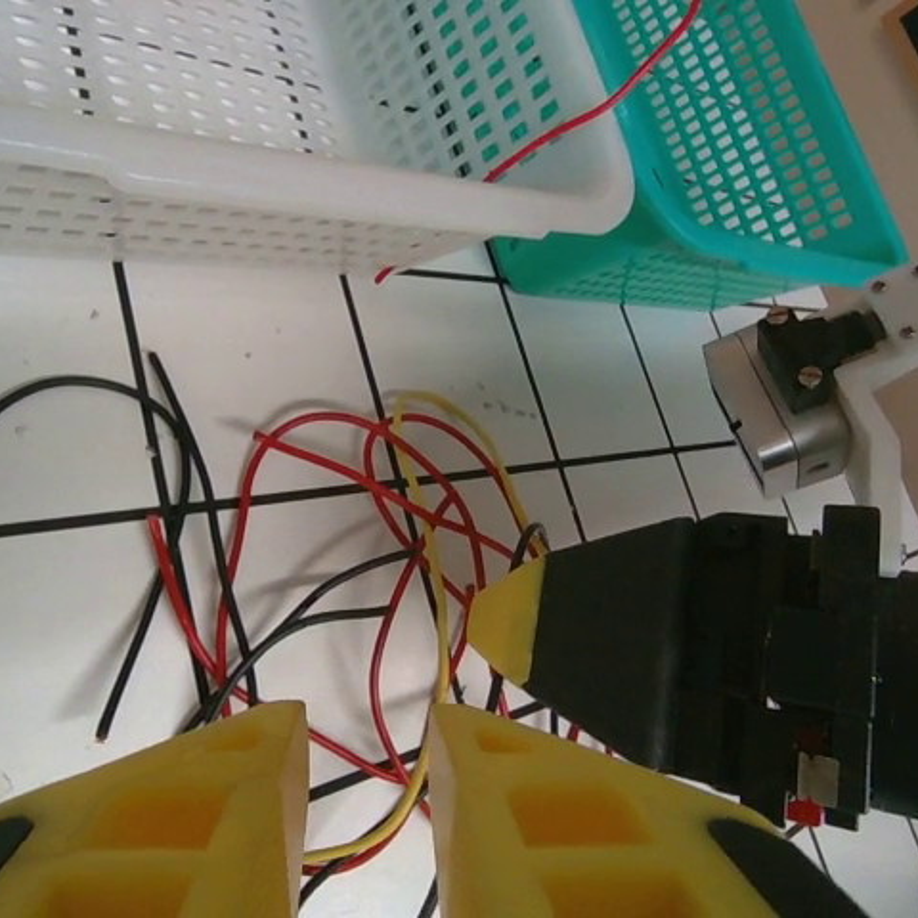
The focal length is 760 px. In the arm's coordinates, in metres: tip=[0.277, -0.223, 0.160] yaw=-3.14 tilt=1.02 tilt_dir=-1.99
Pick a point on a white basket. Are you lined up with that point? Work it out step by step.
White basket: pixel (106, 129)
Going straight down, the gripper lands at: (59, 775)
Gap right in the image: about -0.037 m, after correcting for the viewing angle (in raw pixels, the point is right of the landing spot)
Gap up in the image: about 0.122 m
Image right, in the arm's axes = (cos(yaw), sin(yaw)) = (cos(-3.14), sin(-3.14)) = (-1.000, -0.002)
Image up, in the arm's axes = (-sin(yaw), cos(yaw)) = (0.002, -1.000)
Move = gap right * image right + gap up * image up = -0.037 * (-1.000, -0.002) + 0.122 * (0.002, -1.000) = (0.037, -0.122) m
New position = tip + move = (0.277, -0.223) + (0.037, -0.122) = (0.314, -0.345) m
Length of the move = sqrt(0.037^2 + (-0.122)^2) = 0.127 m
Lined up (within 0.02 m)? 0.127 >= 0.02, so no
